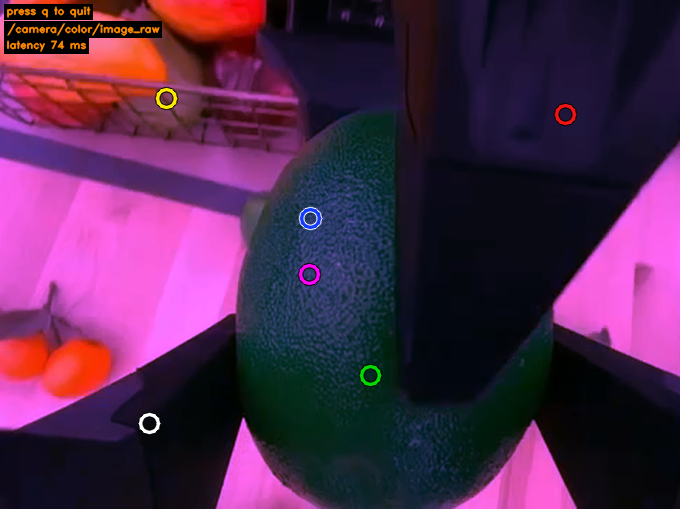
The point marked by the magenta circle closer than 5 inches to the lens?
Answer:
Yes
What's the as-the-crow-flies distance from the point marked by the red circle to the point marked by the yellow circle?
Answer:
Around 12.6 inches
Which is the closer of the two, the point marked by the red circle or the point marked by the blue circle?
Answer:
The point marked by the red circle
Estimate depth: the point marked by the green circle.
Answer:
Around 2.8 inches
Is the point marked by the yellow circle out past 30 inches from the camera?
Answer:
No
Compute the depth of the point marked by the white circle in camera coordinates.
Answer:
Around 2.4 inches
